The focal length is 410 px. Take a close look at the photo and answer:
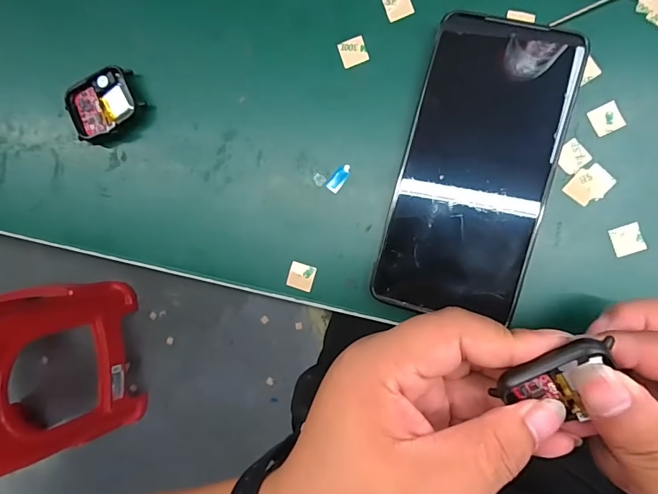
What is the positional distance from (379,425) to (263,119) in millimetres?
183

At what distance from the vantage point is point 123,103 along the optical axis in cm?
25.7

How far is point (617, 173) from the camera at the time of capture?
0.226m

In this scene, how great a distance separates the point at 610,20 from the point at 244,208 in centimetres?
22.9

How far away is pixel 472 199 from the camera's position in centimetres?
22.4

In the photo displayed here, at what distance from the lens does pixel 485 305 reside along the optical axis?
0.224m

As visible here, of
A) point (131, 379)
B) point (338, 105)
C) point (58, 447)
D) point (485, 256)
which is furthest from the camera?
point (131, 379)

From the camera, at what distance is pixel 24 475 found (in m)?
1.077

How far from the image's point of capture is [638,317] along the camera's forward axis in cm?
17.9

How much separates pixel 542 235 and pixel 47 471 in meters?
1.377

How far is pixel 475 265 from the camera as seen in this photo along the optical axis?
22.5 cm

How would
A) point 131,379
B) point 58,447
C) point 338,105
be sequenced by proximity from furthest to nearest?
point 131,379
point 58,447
point 338,105

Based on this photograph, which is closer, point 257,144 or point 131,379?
point 257,144

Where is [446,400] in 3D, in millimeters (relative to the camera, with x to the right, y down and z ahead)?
(53, 70, 188)

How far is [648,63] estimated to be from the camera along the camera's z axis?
224 mm

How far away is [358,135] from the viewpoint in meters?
0.246

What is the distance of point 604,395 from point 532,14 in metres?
0.202

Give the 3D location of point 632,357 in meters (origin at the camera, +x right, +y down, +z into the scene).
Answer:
(0.115, 0.042, 0.156)

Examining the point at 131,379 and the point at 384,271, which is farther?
the point at 131,379

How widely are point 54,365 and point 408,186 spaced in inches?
46.34

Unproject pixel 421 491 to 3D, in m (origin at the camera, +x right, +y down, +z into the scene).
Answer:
(0.032, 0.085, 0.144)

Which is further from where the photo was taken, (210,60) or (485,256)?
(210,60)

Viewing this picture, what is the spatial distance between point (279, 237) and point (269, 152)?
0.053m
